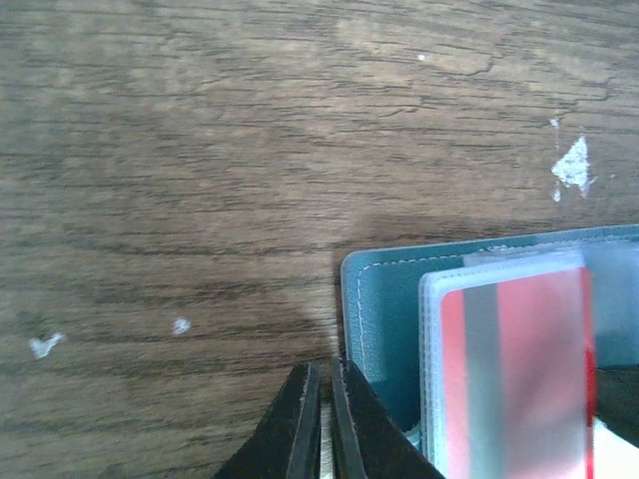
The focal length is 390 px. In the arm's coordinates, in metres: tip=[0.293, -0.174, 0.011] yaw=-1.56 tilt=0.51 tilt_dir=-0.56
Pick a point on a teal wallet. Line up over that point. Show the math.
Teal wallet: pixel (380, 278)
Spot straight below the gripper: (322, 381)
Offset right in the image ~ 0.015 m
Offset up in the image ~ 0.025 m
Image right, in the arm's axes = (cos(yaw), sin(yaw)) = (cos(-1.56), sin(-1.56)) = (0.011, -1.000)
Image up, in the arm's axes = (-sin(yaw), cos(yaw)) = (1.000, 0.011)
Move = offset right * image right + offset up * image up = 0.015 * (0.011, -1.000) + 0.025 * (1.000, 0.011) = (0.025, -0.015) m
Target = tip + move = (0.293, -0.174) + (0.025, -0.015) = (0.318, -0.189) m
Length of the move = sqrt(0.025**2 + (-0.015)**2) = 0.029 m
Already lined up (within 0.02 m)? 0.029 >= 0.02, so no
